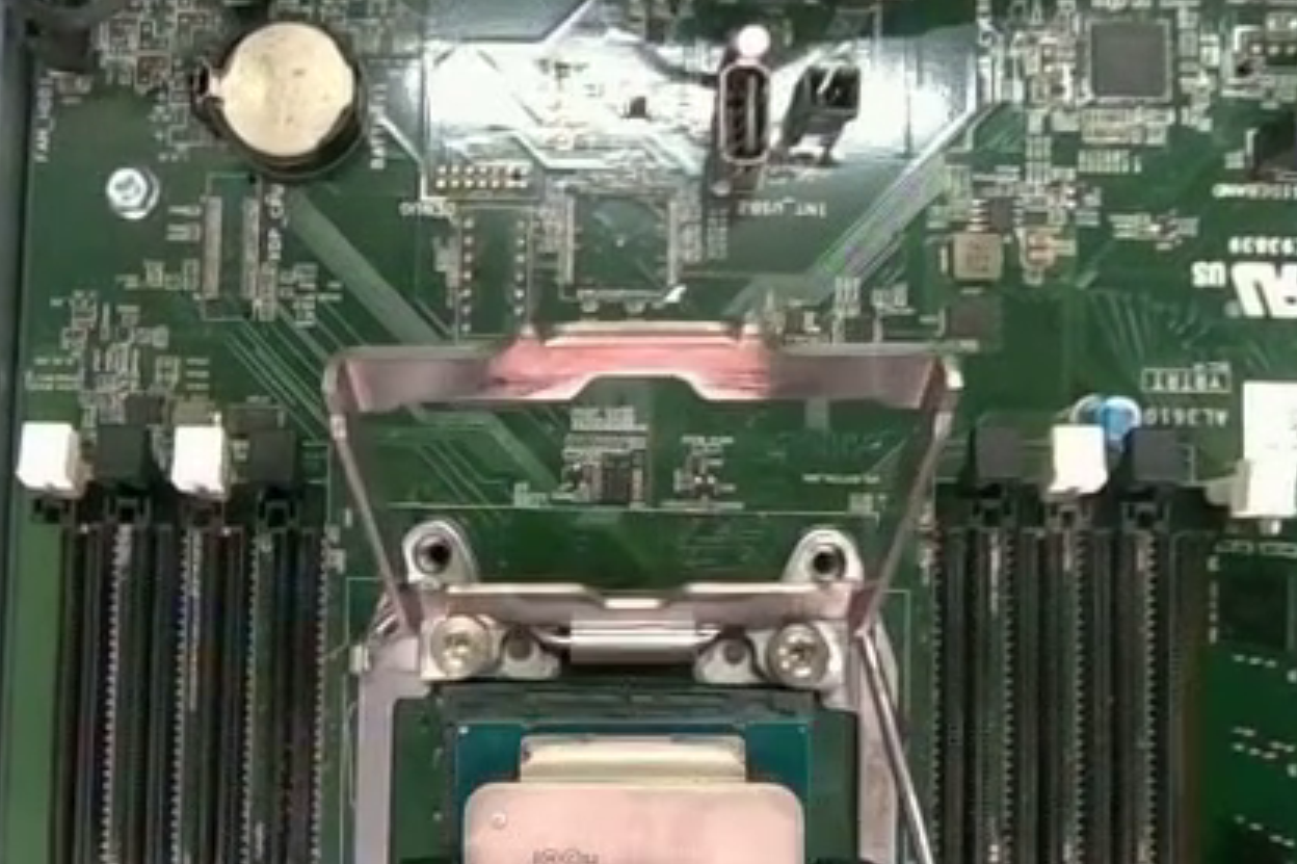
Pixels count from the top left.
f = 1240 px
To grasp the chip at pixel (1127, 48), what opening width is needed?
Just about 12 millimetres.
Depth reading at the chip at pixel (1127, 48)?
Estimated at 180 millimetres.
